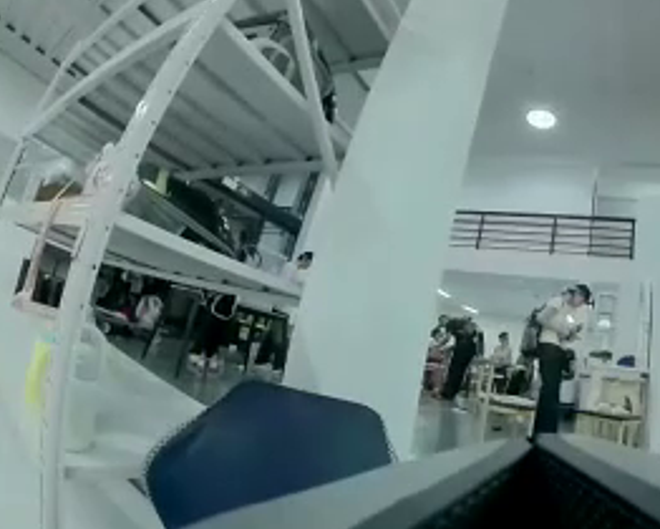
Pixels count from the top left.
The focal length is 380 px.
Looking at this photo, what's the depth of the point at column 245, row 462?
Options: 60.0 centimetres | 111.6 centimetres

60.0 centimetres

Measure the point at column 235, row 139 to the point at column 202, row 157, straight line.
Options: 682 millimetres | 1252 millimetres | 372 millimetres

372 millimetres

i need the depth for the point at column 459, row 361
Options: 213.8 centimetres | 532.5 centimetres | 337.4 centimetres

337.4 centimetres

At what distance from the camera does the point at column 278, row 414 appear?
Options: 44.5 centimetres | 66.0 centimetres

66.0 centimetres

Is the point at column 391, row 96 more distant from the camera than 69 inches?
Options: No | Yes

No

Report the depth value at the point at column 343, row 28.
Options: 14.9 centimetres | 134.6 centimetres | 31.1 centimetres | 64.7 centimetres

134.6 centimetres

